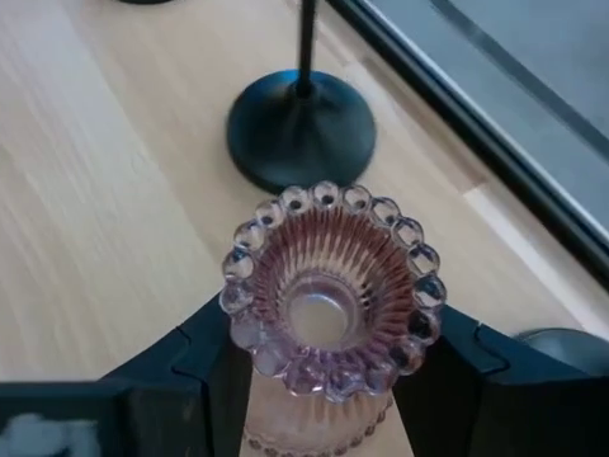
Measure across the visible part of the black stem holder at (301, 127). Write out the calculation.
Actual size ≈ 6.1 cm
Edge pixels: (227, 141), (345, 82)
Size in pixels = sqrt((345 - 227)^2 + (141 - 82)^2) = 132 px
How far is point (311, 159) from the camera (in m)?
0.172
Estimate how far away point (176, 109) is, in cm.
20.1
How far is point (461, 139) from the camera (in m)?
0.370
